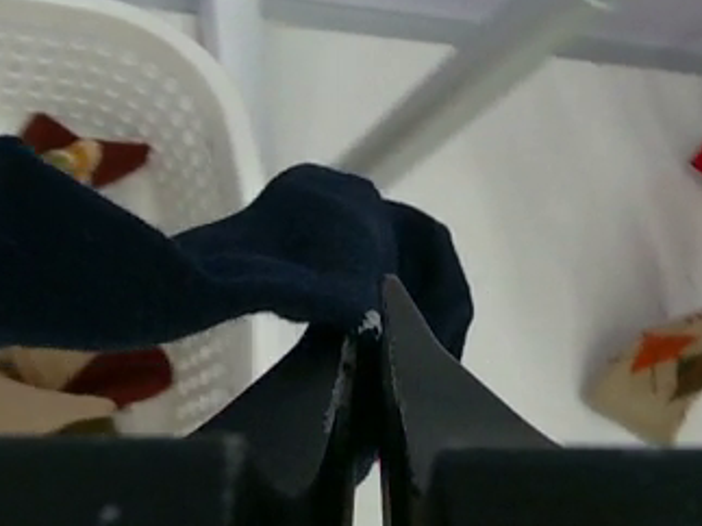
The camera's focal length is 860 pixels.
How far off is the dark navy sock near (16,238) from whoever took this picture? About 12.4 centimeters.
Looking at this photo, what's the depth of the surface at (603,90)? About 63.4 centimeters.
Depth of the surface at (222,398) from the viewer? About 35.9 centimeters.
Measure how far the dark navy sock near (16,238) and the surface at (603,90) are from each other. About 57.7 centimeters.
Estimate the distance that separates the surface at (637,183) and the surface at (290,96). About 26.7 centimeters.
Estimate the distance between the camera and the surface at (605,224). About 57.7 centimeters.
